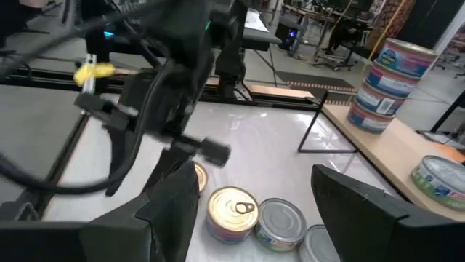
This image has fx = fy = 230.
find the forward offset of the gold-lidded can from the fingertips along the gripper's pointing direction
Round it.
Approximately 21 centimeters

Where's the gold-lidded can relative to the claw, left or right?
Left

For the tool to point directly at the gold-lidded can, does it move up or down in the camera picture?
Down

